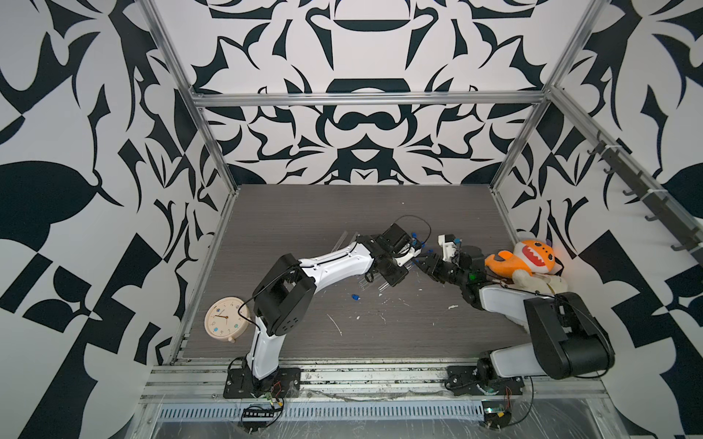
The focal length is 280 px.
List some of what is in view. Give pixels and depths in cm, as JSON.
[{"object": "aluminium frame front rail", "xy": [430, 382], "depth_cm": 76.3}]
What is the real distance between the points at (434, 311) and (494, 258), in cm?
30.5
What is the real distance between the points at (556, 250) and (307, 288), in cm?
88.6
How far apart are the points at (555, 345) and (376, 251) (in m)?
0.359
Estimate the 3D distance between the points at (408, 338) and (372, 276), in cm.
25.3
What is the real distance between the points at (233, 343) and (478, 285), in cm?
70.8
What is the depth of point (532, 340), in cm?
48.9
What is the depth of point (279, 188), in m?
1.264
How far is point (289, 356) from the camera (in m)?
0.797
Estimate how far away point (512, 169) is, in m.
1.184
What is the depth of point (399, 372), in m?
0.773
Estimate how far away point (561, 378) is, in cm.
43.7
